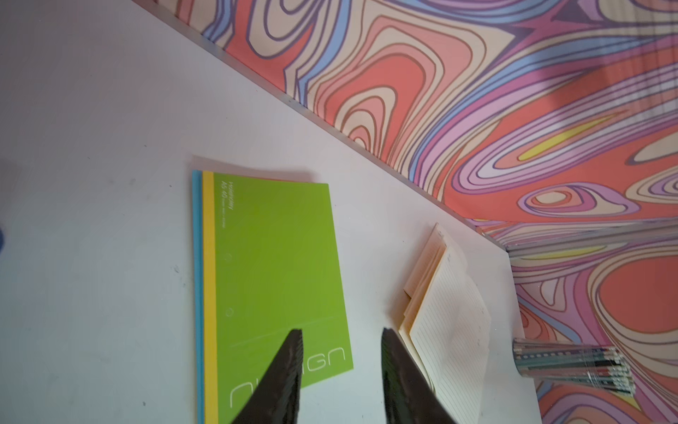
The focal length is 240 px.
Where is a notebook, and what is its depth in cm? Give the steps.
Pixel: (443, 331)
Opposite edges: (417, 261), (480, 406)
Apparent span = √((480 - 417)² + (406 - 261)²) = 158 px
Physical span ≈ 28.6 cm
Depth = focal length · physical span / apparent span = 240 · 28.6 / 158 = 43.4 cm
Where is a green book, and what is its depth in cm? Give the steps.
Pixel: (265, 243)
Opposite edges: (195, 297), (342, 293)
Apparent span = √((342 - 195)² + (297 - 293)²) = 147 px
Physical span ≈ 15.3 cm
Depth = focal length · physical span / apparent span = 240 · 15.3 / 147 = 25.0 cm
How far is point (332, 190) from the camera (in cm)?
36.7
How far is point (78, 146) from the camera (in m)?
0.200
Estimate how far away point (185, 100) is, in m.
0.265
